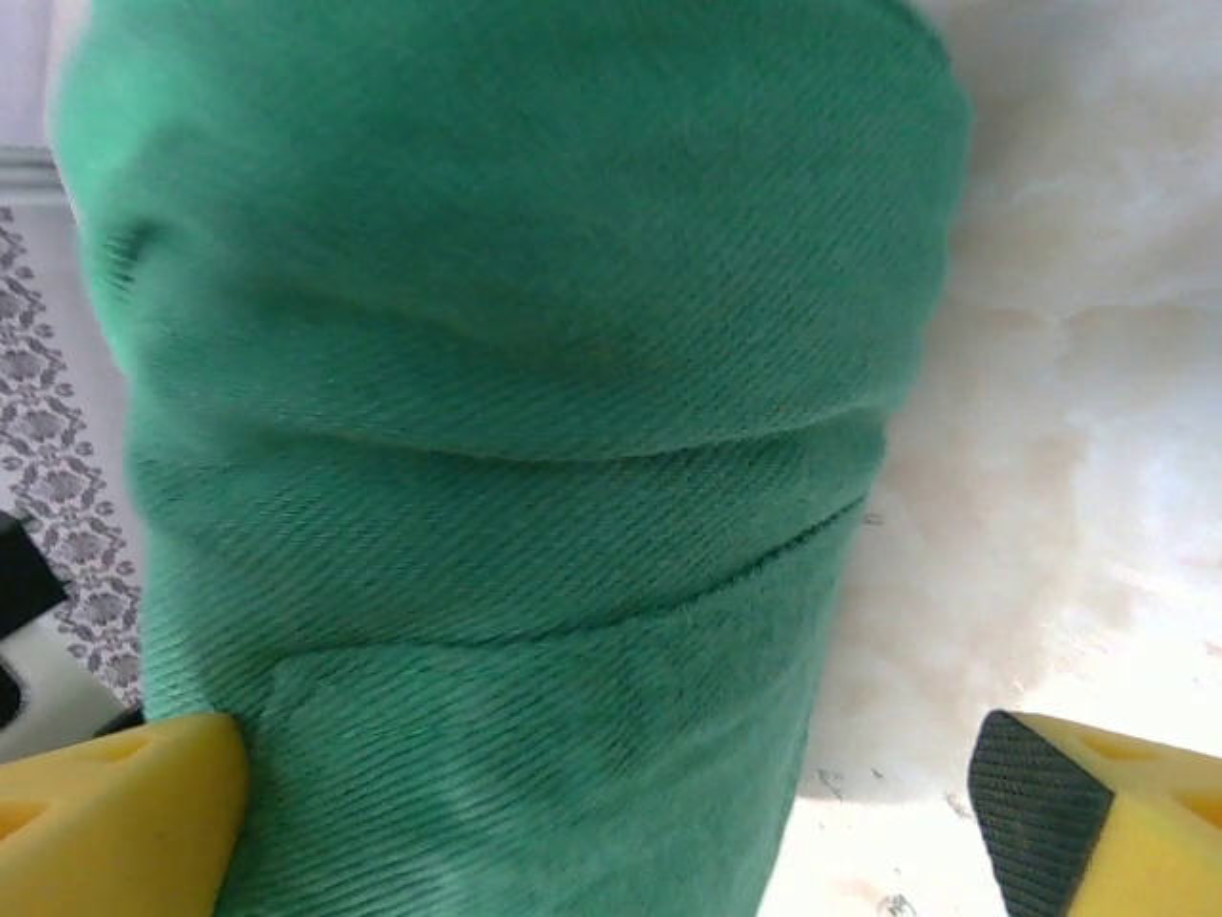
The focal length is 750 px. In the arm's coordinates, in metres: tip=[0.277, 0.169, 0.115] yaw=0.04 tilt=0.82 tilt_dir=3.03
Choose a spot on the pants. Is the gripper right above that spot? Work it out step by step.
Pants: at (518, 383)
Where the gripper would land: (616, 750)
Offset right in the picture ≈ -0.013 m
Offset up in the picture ≈ 0.045 m
Picture right, in the arm's axes = (cos(yaw), sin(yaw)) = (cos(0.04), sin(0.04)) = (0.999, 0.040)
Picture up, in the arm's axes = (-sin(yaw), cos(yaw)) = (-0.040, 0.999)
Move = offset right × picture right + offset up × picture up = -0.013 × (0.999, 0.040) + 0.045 × (-0.040, 0.999) = (-0.015, 0.044) m
Target = tip + move = (0.277, 0.169) + (-0.015, 0.044) = (0.262, 0.213) m
Length of the move = √((-0.015)² + 0.044²) = 0.046 m
Lined up (within 0.02 m)? 0.046 ≥ 0.02, so no
